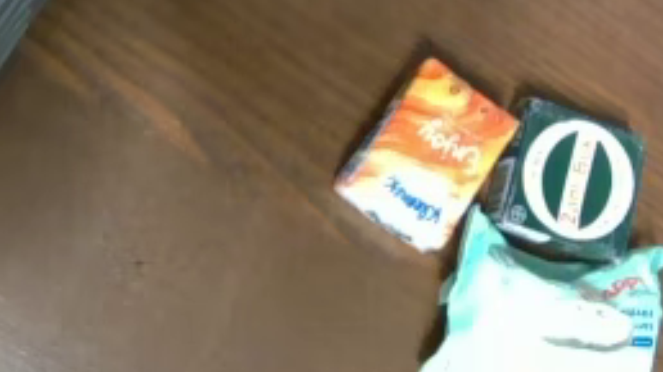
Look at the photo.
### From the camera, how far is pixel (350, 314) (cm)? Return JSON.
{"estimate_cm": 39.1}

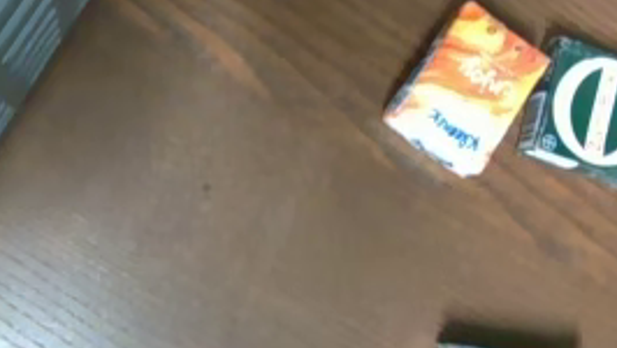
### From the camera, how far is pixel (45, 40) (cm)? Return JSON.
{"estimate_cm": 29.2}

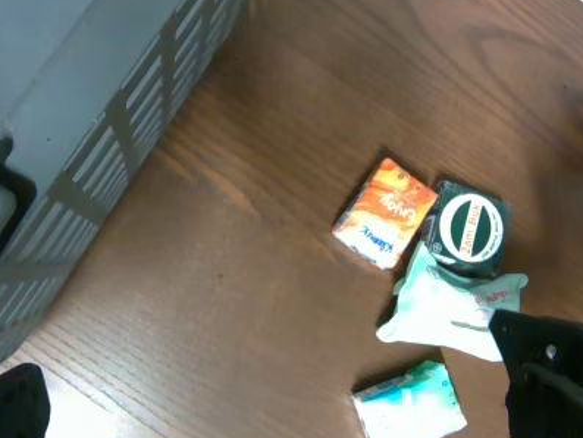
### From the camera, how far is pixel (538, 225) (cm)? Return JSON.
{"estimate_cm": 43.4}

